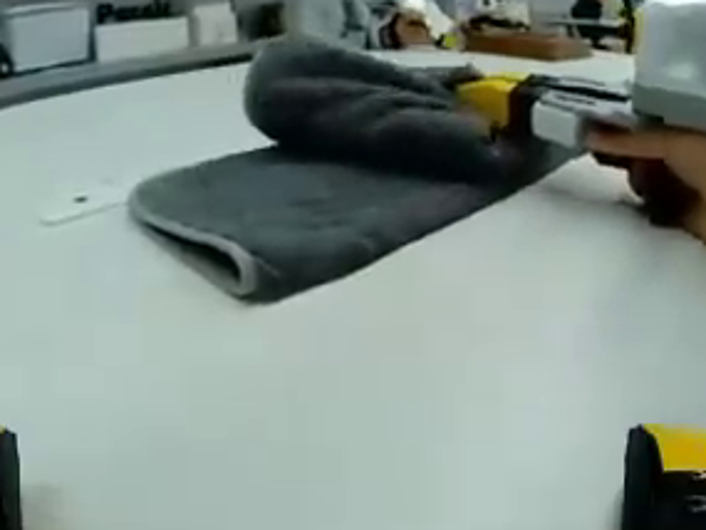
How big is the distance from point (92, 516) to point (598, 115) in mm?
305

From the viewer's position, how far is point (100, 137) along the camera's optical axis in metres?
0.468

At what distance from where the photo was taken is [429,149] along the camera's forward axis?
1.044ft

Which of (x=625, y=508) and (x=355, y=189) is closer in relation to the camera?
(x=625, y=508)

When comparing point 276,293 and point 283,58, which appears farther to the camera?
point 283,58

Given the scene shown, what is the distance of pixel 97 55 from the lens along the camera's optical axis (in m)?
1.897

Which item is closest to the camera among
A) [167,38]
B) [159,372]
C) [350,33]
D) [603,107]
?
[159,372]

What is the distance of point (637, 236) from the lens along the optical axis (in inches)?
10.54

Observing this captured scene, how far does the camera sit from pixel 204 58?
2.294 m

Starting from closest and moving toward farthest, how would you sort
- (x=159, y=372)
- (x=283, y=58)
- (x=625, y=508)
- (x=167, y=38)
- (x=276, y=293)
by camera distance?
1. (x=625, y=508)
2. (x=159, y=372)
3. (x=276, y=293)
4. (x=283, y=58)
5. (x=167, y=38)

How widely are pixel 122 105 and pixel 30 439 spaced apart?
1.933ft

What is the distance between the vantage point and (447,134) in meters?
0.313

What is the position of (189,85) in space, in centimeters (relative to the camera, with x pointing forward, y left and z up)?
(76.3, 25.6, 27.9)

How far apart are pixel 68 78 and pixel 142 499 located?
2.159 meters

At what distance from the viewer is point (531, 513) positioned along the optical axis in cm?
12.1

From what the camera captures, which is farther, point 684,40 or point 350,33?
point 350,33

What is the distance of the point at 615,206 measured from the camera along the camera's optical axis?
1.002ft

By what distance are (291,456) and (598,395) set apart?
0.333ft

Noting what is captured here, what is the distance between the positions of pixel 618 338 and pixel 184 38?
8.307 ft

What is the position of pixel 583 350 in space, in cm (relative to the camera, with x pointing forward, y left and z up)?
(18.2, -8.6, -3.3)

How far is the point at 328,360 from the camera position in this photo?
18.2 centimetres

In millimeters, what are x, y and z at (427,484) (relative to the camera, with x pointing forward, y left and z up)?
(133, -20, -59)

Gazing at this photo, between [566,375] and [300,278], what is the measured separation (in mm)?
114
